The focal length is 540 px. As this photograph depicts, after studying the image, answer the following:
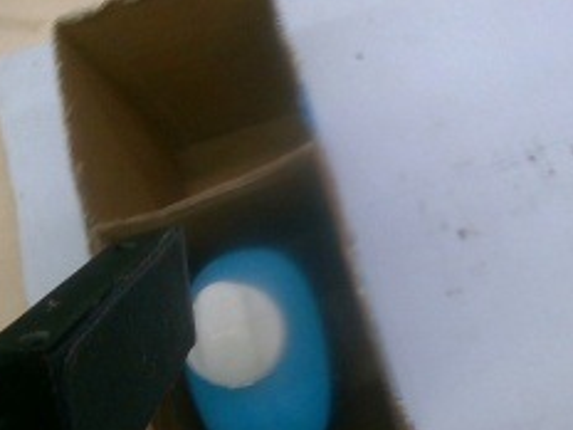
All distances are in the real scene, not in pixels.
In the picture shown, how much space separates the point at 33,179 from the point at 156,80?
0.169 m

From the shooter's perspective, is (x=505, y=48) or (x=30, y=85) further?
(x=30, y=85)

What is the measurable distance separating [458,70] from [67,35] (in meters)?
0.260

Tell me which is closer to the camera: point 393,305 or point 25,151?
point 393,305

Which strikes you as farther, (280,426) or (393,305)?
(393,305)

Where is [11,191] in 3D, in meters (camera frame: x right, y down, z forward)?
(-0.205, -0.018, 0.437)

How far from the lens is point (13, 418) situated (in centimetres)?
6.7

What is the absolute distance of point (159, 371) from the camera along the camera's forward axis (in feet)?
0.292

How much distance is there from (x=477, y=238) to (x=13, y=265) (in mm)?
339

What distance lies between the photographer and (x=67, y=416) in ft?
0.218

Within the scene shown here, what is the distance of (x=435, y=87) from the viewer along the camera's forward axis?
383 mm

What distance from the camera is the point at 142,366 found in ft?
0.274

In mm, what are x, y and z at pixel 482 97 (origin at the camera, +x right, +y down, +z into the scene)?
(144, -86, 376)

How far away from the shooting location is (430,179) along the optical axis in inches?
14.45

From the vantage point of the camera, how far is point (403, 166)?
372 mm

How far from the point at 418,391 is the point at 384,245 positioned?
0.098m

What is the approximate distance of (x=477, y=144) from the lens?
0.368m
